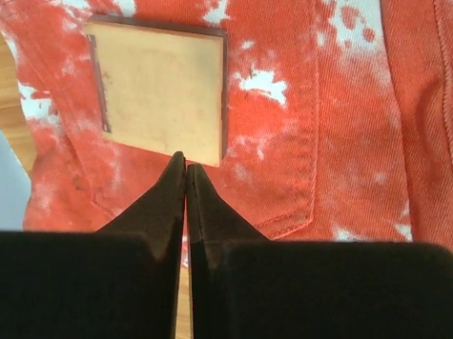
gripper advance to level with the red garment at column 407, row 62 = 0.037 metres
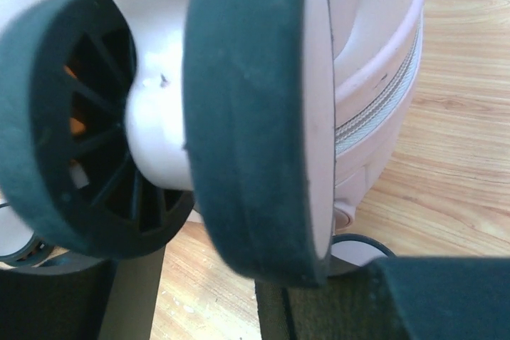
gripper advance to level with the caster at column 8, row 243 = 0.041 metres
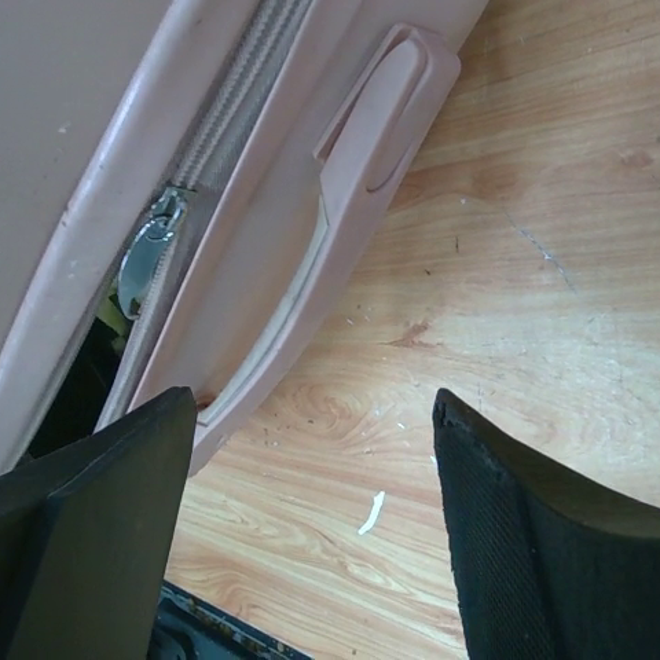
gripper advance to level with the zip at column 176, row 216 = 0.041 metres
